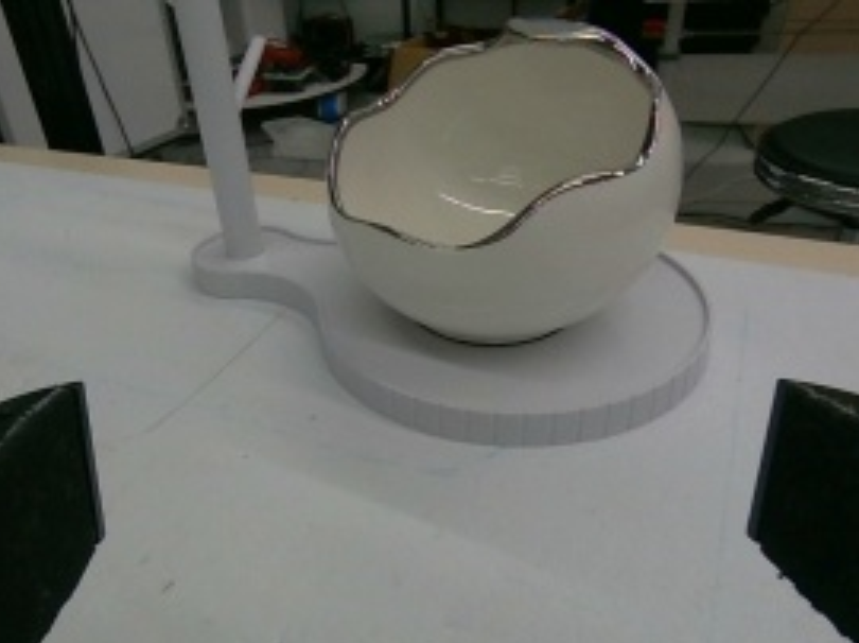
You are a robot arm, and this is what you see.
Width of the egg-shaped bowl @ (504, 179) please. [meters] 0.118 m
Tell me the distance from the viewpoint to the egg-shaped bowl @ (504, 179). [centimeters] 30.2 cm
